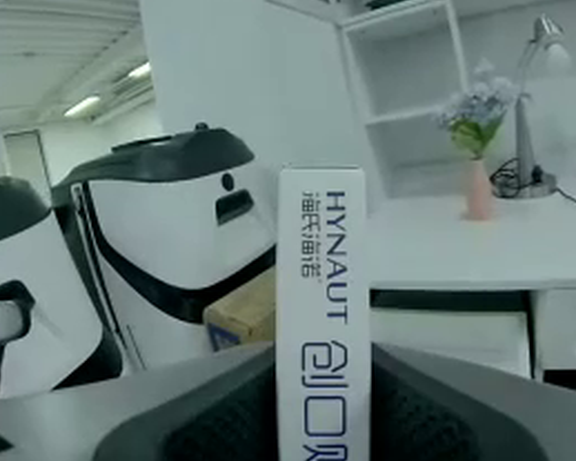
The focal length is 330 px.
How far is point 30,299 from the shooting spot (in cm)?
55.9

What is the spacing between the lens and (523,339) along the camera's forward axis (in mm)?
453

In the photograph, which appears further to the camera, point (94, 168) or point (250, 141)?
point (250, 141)

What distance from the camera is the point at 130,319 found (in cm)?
92.9

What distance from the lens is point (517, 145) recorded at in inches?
27.58

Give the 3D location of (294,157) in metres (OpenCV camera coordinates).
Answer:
(0.023, -0.279, 1.256)

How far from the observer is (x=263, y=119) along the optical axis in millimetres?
1284

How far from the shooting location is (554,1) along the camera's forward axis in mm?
605

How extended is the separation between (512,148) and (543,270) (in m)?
0.511

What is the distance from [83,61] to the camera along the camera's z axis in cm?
379.1

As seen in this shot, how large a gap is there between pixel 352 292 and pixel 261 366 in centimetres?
3.1

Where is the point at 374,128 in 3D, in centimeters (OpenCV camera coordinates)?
(23.7, -27.9, 86.8)

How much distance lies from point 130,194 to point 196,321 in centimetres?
37.0

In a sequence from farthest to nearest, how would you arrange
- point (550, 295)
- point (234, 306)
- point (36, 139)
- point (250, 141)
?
point (36, 139)
point (250, 141)
point (234, 306)
point (550, 295)

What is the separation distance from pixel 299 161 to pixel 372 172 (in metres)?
0.444

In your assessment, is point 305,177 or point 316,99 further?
point 316,99

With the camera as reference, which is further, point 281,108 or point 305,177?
point 281,108

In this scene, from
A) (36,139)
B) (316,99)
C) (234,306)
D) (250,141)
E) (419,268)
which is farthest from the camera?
(36,139)

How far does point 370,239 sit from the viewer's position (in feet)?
2.288

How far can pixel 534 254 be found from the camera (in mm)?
446

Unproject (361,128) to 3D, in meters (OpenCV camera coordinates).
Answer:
(0.188, -0.263, 0.821)

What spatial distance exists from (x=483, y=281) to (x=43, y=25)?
13.094 ft

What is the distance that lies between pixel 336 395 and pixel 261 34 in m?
1.340
